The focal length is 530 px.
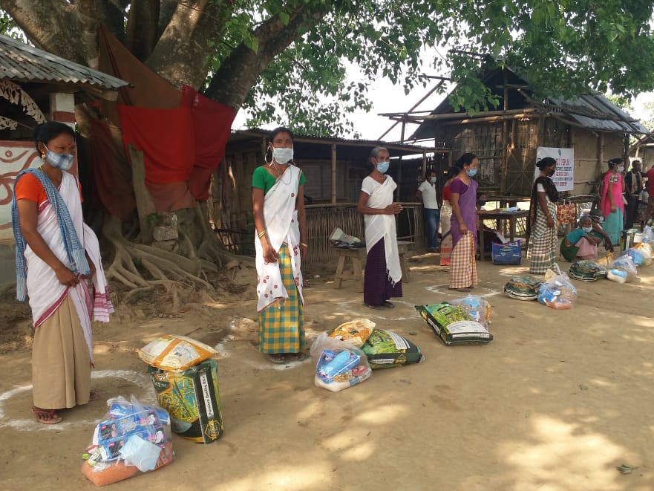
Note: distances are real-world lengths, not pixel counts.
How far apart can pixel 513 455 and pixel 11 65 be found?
5.13 m

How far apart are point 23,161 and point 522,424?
5.24m

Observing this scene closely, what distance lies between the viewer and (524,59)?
33.0 ft

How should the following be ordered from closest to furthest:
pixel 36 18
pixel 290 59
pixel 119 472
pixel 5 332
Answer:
pixel 119 472, pixel 5 332, pixel 36 18, pixel 290 59

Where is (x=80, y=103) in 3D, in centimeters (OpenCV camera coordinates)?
(-302, -174, 646)

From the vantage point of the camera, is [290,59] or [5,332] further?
[290,59]

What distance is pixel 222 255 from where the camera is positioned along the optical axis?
24.8ft

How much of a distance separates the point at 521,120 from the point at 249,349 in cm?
1056

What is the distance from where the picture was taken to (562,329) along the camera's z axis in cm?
514

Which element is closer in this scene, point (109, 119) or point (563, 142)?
point (109, 119)

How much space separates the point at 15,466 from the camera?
2.63m

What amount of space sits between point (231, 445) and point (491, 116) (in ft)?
39.5

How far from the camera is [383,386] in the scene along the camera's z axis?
367 cm

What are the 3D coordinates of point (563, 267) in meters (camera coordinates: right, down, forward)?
(3.89, 0.36, 8.85)

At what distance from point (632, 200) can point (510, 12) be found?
26.4 feet

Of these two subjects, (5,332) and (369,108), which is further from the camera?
(369,108)

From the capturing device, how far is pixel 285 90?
40.2ft

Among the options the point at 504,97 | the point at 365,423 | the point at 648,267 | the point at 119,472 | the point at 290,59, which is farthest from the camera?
the point at 504,97

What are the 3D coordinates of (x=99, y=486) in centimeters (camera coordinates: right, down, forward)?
(-107, 113, 243)

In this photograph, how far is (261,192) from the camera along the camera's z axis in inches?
156

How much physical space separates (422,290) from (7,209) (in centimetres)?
488

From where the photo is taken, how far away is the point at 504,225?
483 inches

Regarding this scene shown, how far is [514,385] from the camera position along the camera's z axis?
3.71 meters
